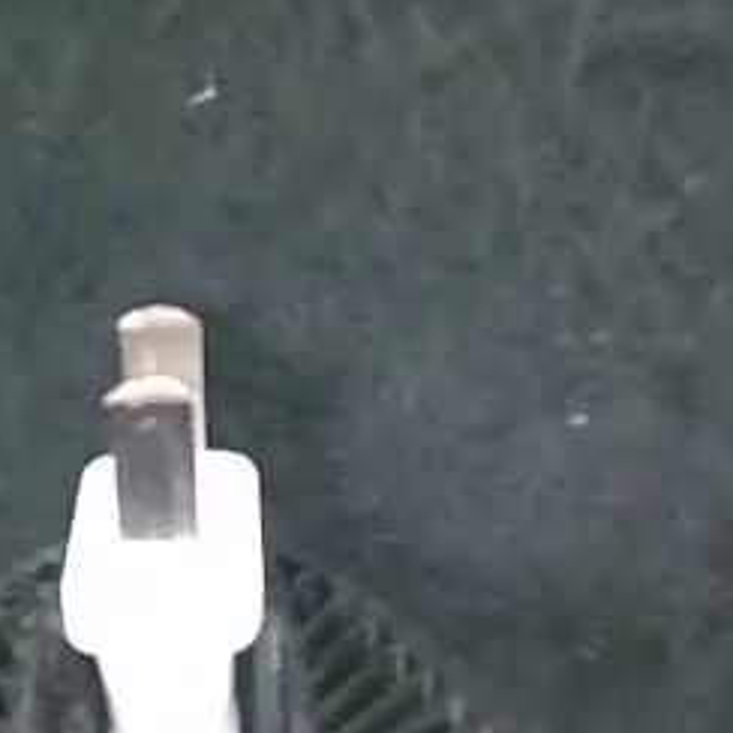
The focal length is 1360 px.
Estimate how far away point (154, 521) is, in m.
0.105
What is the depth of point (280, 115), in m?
0.109
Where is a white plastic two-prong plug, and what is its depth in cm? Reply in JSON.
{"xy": [166, 530], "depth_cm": 10.6}
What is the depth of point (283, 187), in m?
0.111
